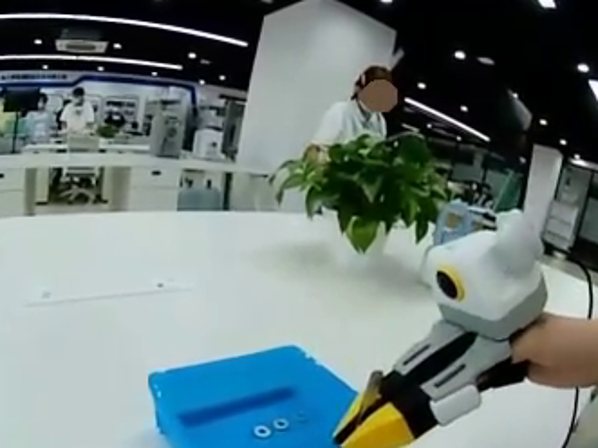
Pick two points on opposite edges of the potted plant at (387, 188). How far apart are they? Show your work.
True size ≈ 31.3 cm
Edges: (306, 205), (442, 178)
Apparent size = sqrt((442 - 306)^2 + (205 - 178)^2) = 139 px
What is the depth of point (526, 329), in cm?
23.4
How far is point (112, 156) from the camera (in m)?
2.616
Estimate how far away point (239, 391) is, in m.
0.365
